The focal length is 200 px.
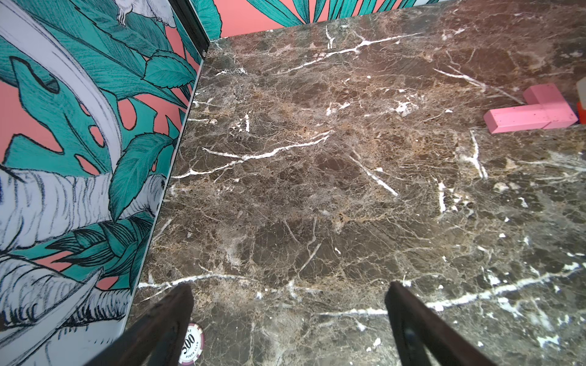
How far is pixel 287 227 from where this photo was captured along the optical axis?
291 mm

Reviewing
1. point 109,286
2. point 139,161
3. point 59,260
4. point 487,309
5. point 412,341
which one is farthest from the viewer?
point 139,161

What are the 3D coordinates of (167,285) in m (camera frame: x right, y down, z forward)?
(-0.169, 0.142, 0.289)

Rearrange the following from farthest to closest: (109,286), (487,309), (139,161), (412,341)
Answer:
1. (139,161)
2. (109,286)
3. (487,309)
4. (412,341)

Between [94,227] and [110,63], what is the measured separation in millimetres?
233

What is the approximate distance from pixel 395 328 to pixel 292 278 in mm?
189

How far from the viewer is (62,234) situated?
250 mm

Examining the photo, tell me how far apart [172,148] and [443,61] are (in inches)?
21.21

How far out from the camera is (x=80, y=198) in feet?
0.883

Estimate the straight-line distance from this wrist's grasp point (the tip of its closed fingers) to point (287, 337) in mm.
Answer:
191

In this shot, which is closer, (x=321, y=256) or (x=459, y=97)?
(x=321, y=256)

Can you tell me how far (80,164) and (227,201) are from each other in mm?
194

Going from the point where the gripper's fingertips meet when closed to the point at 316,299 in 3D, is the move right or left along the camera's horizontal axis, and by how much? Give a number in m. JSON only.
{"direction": "right", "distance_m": 0.034}

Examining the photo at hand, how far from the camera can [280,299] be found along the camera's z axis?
0.843 ft

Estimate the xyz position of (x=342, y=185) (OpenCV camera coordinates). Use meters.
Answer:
(0.079, 0.011, 0.300)

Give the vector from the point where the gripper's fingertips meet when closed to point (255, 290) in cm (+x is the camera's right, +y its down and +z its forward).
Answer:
(-4.3, 8.7, 17.1)

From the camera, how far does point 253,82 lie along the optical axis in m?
0.419

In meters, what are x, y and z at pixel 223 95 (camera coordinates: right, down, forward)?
(-0.133, -0.157, 0.421)

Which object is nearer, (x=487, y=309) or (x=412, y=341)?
(x=412, y=341)

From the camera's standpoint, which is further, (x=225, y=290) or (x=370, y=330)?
(x=225, y=290)

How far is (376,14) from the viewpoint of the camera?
17.01 inches

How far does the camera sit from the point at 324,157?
32.3 centimetres

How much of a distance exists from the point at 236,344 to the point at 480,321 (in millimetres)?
270

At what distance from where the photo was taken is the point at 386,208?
0.905ft

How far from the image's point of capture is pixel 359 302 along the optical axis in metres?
0.241

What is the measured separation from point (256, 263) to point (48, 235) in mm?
243

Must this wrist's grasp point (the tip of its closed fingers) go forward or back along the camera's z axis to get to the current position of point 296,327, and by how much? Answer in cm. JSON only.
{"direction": "forward", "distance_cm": 14.7}
